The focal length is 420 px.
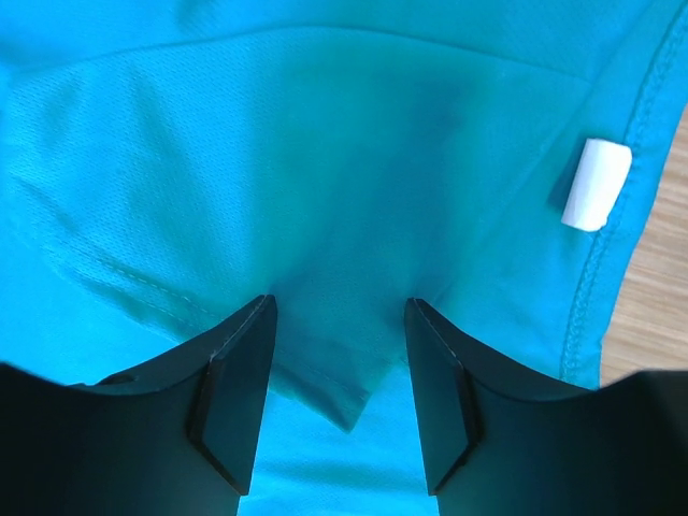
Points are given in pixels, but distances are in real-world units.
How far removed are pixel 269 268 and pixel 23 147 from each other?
9.0 centimetres

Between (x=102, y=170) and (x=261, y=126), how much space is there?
5.6cm

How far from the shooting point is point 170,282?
0.499 ft

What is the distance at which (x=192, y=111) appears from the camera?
135 mm

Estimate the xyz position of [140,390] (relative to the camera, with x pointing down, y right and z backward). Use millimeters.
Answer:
(20, -30, -61)

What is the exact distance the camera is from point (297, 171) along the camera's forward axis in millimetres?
140

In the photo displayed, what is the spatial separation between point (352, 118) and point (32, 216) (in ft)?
0.376

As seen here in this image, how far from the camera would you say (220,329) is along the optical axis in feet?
0.353

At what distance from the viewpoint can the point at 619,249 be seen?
13.8 cm

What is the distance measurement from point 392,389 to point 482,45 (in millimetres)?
124

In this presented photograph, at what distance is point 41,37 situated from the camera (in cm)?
13.4

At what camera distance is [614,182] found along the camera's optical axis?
0.122 m

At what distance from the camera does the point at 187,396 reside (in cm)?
6.8

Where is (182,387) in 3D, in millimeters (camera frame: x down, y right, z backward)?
(21, -26, -68)

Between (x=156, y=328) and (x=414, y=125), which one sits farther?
(x=156, y=328)

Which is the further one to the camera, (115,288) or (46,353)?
(46,353)

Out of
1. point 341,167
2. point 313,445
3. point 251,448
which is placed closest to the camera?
point 251,448

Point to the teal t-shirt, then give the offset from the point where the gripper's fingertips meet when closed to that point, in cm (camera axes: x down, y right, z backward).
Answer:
[323,161], offset (-4.9, -0.5, 1.1)
